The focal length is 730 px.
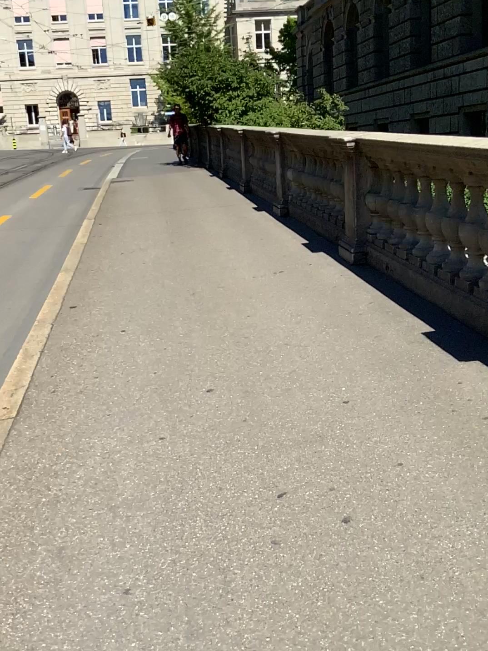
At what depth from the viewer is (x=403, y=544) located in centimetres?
233

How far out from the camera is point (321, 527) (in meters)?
2.46

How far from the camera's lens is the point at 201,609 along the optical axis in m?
2.12

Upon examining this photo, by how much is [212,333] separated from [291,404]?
4.10ft

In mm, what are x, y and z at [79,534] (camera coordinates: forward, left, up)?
(2537, 571, -724)

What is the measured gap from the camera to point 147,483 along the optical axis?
2860 millimetres

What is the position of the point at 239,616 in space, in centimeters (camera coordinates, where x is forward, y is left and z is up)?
(208, 1, -82)

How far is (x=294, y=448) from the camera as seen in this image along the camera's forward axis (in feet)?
9.96

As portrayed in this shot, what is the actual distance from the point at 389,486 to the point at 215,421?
0.98 meters

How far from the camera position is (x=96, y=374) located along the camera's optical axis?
408cm

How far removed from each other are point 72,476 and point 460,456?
5.05 ft

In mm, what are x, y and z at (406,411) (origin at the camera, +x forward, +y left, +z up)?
(3246, -721, -382)

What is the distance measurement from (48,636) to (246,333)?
272 centimetres

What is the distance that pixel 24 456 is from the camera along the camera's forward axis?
320 cm

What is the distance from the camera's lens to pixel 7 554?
2.45 metres

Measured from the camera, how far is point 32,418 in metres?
3.61
